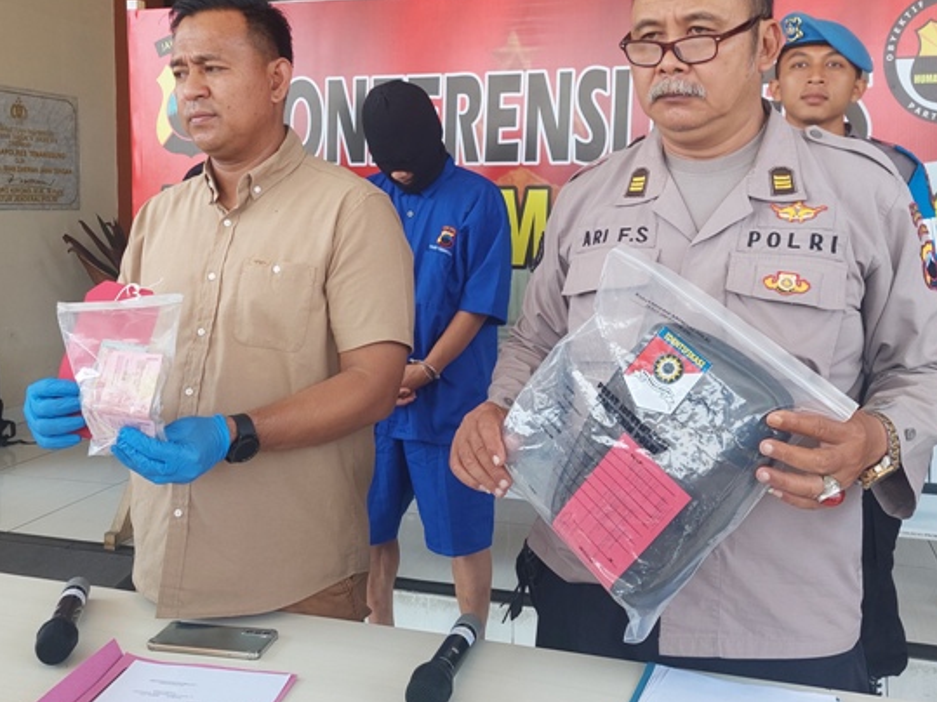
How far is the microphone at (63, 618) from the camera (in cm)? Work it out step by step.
Edges: (89, 584), (42, 663)
Actual span across the view ≈ 12.8 cm
Span in the image = √((89 − 42)² + (663 − 584)²) = 92 px
Focal length ≈ 960 px
Depth = focal length × actual span ÷ span in the image = 960 × 12.8 ÷ 92 = 133.6 cm
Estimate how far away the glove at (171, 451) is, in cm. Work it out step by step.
Edges: (111, 451), (230, 432)
Actual span across the view ≈ 15.5 cm
Span in the image = √((230 − 111)² + (451 − 432)²) = 121 px
Depth = focal length × actual span ÷ span in the image = 960 × 15.5 ÷ 121 = 123.0 cm
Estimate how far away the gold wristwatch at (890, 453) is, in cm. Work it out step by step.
Edges: (879, 413), (867, 490)
Actual span across the view ≈ 8.7 cm
Span in the image = √((879 − 867)² + (490 − 413)²) = 78 px
Depth = focal length × actual span ÷ span in the image = 960 × 8.7 ÷ 78 = 107.1 cm
